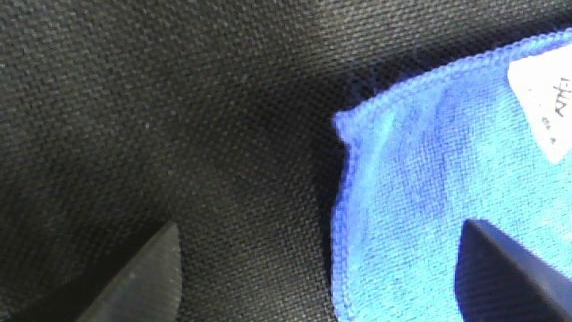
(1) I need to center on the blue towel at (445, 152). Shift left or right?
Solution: right
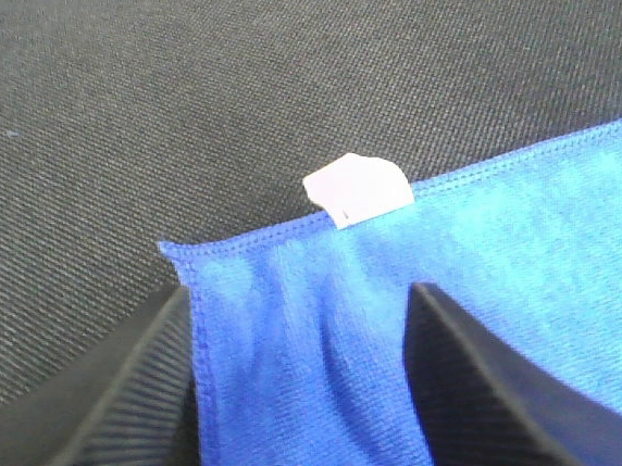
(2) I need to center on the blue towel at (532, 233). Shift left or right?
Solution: right
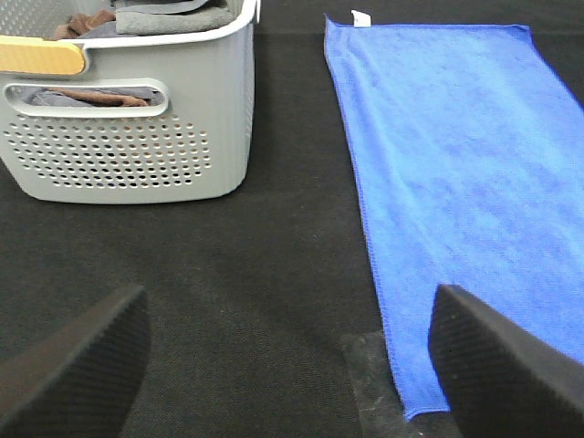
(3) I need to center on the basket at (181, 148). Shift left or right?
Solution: left
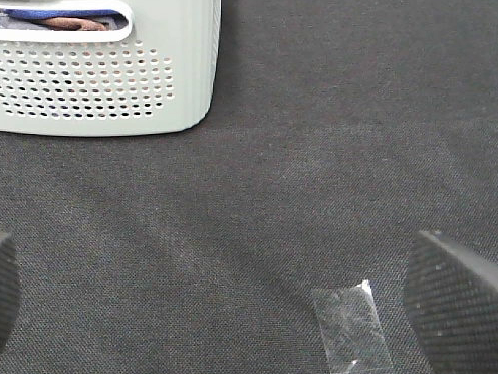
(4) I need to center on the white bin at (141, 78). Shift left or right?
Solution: left
